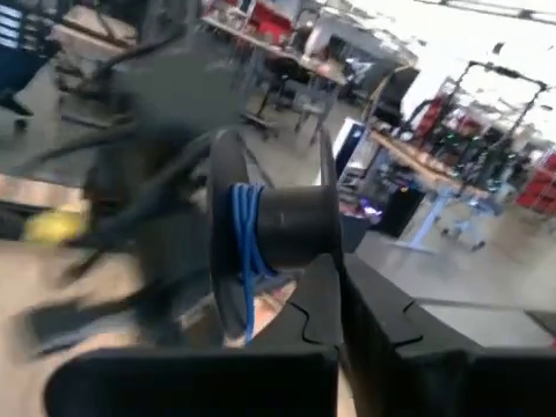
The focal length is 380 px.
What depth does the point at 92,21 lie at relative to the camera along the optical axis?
211.6 cm

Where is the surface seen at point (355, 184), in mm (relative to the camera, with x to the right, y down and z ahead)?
(788, -243, 3762)

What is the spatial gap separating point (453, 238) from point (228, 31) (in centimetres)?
380.8

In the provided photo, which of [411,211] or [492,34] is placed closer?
[411,211]

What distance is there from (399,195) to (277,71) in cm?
247.4

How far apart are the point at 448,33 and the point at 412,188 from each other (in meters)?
2.415

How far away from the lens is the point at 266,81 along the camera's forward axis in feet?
16.209

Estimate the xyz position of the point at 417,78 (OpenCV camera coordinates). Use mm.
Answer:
(1447, -1350, 3751)

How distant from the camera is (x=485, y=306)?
306.2 centimetres

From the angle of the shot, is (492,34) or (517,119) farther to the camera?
(492,34)

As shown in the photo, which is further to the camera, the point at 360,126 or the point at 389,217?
the point at 389,217

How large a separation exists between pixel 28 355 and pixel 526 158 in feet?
19.138

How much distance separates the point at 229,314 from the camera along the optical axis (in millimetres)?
121

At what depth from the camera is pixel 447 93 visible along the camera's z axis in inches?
147.51

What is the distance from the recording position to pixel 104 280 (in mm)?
576

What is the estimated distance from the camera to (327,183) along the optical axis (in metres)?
0.117

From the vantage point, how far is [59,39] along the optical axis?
6.008ft

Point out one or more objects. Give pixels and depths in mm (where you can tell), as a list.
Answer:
- small black spool (273, 226): 119 mm
- cords (241, 250)
